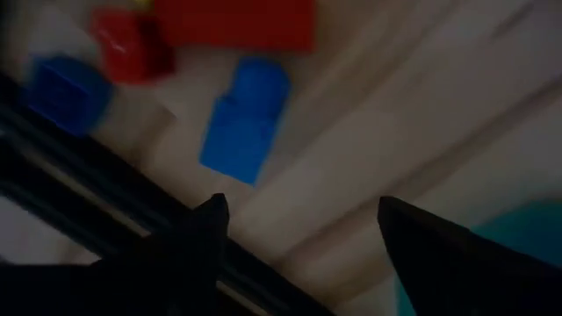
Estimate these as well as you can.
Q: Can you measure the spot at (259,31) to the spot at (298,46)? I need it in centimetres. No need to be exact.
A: 2 cm
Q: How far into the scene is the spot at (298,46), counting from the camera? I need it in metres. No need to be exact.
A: I'd estimate 0.13 m.
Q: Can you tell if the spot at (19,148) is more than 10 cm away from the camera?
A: yes
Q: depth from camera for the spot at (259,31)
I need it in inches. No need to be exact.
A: About 5 in from the camera.
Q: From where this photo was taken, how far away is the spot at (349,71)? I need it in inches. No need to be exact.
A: Roughly 6 in from the viewpoint.
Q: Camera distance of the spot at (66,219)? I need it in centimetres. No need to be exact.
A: It's roughly 20 cm from the lens.
